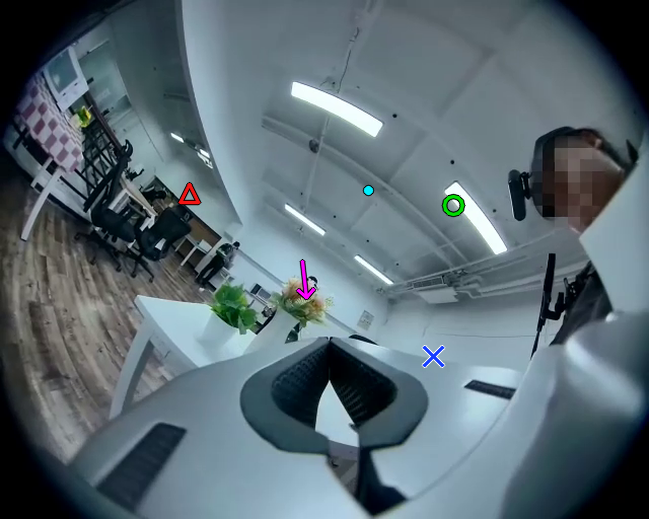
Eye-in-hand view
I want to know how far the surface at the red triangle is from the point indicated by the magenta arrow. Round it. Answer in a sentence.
The segment joining the surface at the red triangle and the point indicated by the magenta arrow has a length of 6.4m.

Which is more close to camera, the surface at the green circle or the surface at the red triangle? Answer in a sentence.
In the depth comparison of the surface at the green circle and the surface at the red triangle, the closer one is the surface at the green circle.

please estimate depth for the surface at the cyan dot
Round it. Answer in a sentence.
The surface at the cyan dot is at a depth of 2.6m.

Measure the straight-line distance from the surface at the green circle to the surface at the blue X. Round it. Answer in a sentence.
A string stretched from the surface at the green circle to the surface at the blue X would measure 3.0m.

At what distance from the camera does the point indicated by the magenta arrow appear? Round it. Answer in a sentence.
The point indicated by the magenta arrow lies at roughly 0.4m from the camera.

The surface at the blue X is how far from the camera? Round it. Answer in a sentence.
The camera sees the surface at the blue X at a depth of 2.6m.

